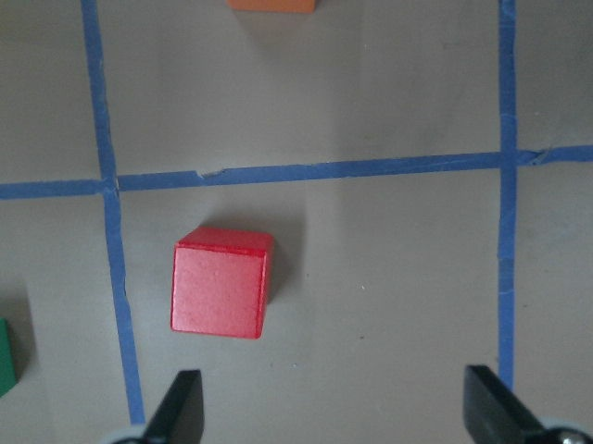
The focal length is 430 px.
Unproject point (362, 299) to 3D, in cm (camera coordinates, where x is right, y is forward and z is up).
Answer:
(4.1, 27.3, -4.9)

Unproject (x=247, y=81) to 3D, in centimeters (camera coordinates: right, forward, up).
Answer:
(-3.0, 25.4, 8.3)

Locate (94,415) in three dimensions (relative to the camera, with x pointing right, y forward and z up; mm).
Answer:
(-136, 288, -130)

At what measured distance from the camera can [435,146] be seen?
0.26 metres

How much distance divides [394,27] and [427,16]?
0.065 ft

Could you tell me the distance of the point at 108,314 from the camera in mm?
277

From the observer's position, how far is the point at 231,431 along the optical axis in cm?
28.8

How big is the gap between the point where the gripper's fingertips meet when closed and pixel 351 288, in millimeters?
115

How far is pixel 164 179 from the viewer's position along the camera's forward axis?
0.26 meters

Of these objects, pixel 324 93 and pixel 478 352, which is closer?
pixel 324 93

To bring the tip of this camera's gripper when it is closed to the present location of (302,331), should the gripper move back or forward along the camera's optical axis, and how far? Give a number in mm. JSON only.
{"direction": "forward", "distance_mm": 117}

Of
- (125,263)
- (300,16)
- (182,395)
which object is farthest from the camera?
(125,263)

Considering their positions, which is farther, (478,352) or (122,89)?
(478,352)

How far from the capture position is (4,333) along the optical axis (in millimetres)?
275

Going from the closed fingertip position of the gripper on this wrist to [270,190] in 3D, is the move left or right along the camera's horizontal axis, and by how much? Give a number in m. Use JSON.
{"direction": "left", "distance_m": 0.029}

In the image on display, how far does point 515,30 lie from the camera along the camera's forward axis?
0.25 meters

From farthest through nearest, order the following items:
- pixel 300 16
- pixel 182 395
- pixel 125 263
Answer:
pixel 125 263 → pixel 300 16 → pixel 182 395

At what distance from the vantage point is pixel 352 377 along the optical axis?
28.1 cm

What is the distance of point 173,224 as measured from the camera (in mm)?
268

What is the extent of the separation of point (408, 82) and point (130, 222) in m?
0.19

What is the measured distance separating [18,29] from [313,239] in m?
0.21

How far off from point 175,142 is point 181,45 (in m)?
0.06

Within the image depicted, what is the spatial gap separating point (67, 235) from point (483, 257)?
0.851 feet

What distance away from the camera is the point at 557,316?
272 mm

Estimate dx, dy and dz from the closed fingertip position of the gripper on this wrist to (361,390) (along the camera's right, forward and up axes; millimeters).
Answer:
(30, 122, -53)

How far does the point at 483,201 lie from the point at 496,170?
2.0 centimetres
